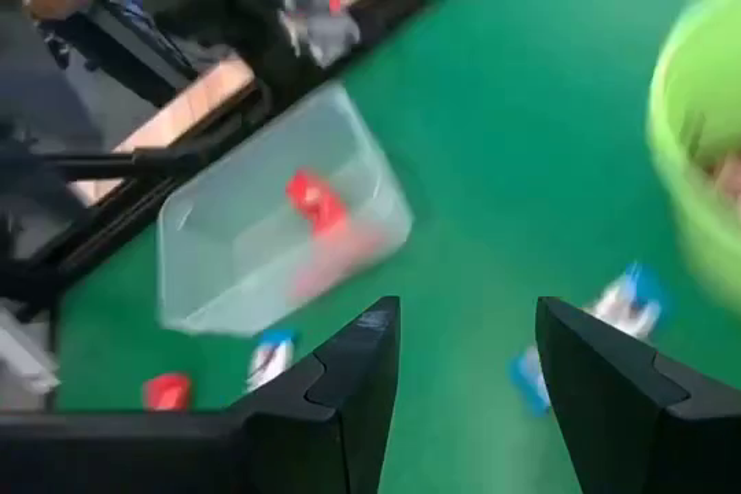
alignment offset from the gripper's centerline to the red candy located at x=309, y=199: Left by 112 mm and down by 34 mm.
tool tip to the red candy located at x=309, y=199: 273 mm.
